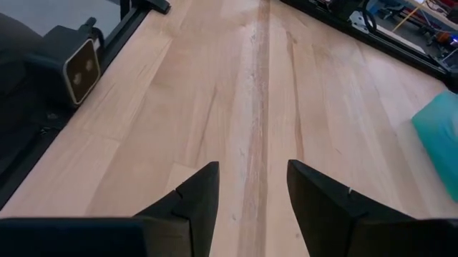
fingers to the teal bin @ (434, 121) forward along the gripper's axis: 272 millimetres
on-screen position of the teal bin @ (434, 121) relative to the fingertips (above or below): above
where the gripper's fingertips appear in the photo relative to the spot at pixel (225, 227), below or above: above
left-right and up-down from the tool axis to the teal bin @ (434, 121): right 333 millimetres and down 66 millimetres
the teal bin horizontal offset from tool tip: right 333 millimetres
